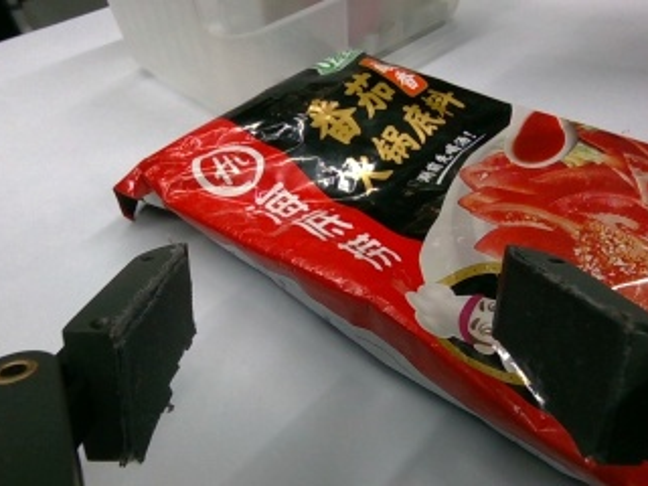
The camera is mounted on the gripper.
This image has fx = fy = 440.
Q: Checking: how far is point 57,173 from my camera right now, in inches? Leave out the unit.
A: 9
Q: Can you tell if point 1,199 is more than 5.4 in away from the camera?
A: Yes
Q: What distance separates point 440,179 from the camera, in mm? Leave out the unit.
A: 176
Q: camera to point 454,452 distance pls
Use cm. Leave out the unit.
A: 12
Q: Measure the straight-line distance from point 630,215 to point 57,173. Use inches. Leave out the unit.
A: 10
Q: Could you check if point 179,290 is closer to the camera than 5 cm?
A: No
